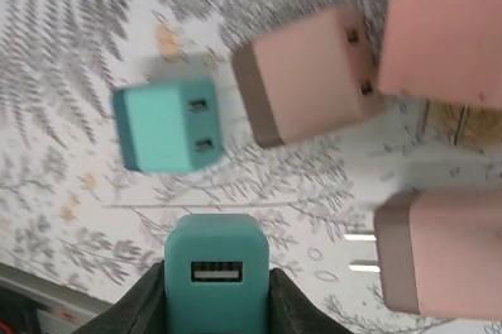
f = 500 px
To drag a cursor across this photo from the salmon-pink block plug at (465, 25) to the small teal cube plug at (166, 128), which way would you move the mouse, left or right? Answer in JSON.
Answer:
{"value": "left"}
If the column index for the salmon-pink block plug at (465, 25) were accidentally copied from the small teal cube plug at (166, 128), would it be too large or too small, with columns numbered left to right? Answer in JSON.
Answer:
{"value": "too small"}
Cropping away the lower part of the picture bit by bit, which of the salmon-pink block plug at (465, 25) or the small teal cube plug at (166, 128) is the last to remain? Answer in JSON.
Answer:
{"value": "the salmon-pink block plug"}
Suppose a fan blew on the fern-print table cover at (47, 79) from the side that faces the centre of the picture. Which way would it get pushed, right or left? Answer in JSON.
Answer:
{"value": "left"}
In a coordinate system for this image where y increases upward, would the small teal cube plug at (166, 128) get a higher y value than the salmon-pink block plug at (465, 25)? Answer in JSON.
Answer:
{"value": "no"}
